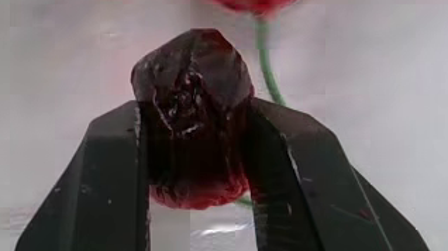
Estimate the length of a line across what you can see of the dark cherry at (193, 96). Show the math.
True size ~ 3.1 cm
Edges: (183, 34), (213, 206)
Size in the image = sqrt((213 - 183)**2 + (206 - 34)**2) = 175 px
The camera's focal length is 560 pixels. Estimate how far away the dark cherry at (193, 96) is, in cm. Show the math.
Depth = focal length * true size / size in the image = 560 * 3.1 / 175 = 9.9 cm
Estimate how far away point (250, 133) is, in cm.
9.3
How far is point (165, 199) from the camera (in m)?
0.095
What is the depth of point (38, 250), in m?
0.065
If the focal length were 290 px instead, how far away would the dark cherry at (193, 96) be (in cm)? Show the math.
Depth = focal length * true size / size in the image = 290 * 3.1 / 175 = 5.1 cm
